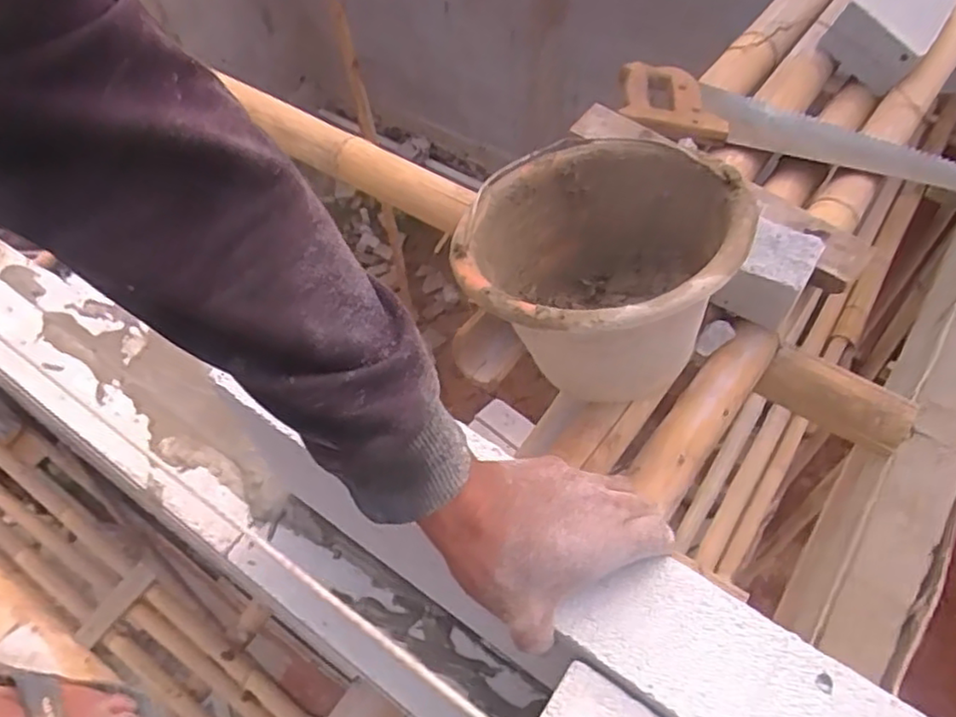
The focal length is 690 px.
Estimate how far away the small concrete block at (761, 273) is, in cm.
69.7
